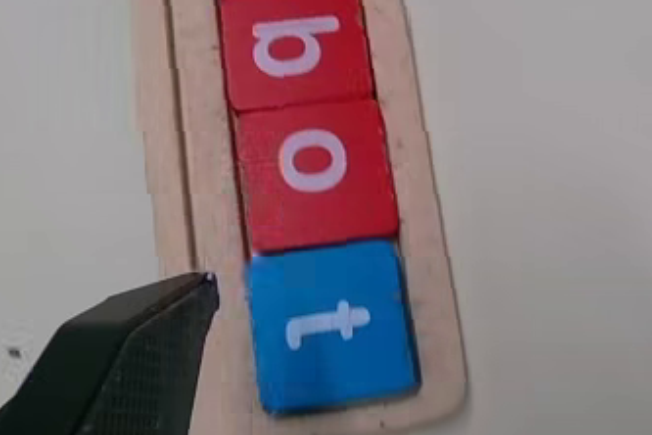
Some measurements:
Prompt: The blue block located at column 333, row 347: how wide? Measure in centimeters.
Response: 3 cm

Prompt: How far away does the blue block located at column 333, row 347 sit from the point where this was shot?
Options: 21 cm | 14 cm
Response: 14 cm

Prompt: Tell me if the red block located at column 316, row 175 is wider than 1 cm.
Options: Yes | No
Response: Yes

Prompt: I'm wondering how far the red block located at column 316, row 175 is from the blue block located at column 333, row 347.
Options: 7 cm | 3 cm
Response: 3 cm

